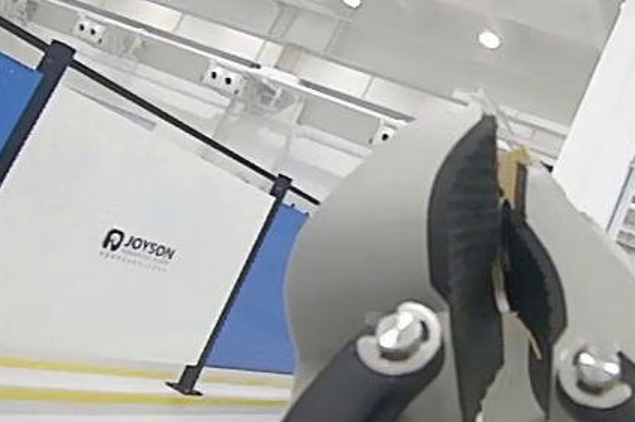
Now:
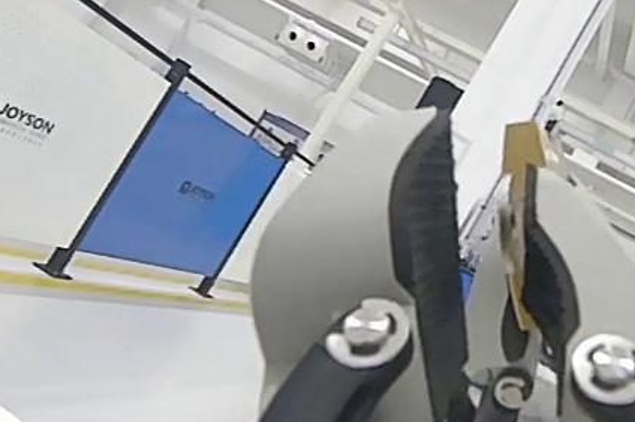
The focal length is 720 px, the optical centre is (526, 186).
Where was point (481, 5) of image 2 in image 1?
[561, 81]
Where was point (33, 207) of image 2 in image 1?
[162, 329]
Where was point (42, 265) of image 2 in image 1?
[174, 384]
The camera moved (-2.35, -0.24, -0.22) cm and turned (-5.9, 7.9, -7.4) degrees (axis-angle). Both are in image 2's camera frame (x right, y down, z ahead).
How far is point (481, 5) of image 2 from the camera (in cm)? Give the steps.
Match in image 1: (561, 81)
Lens distortion: small
Without the rotation = (561, 81) rotated by (5.9, -7.9, 7.4) degrees = (480, 3)
Parallax in y = 3 − 5 = -2 px, too small to triangulate
Depth ≈ 741.9 cm
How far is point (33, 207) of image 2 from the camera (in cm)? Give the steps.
Match in image 1: (162, 329)
Lens distortion: too large to triangulate
Depth ≈ 300.4 cm
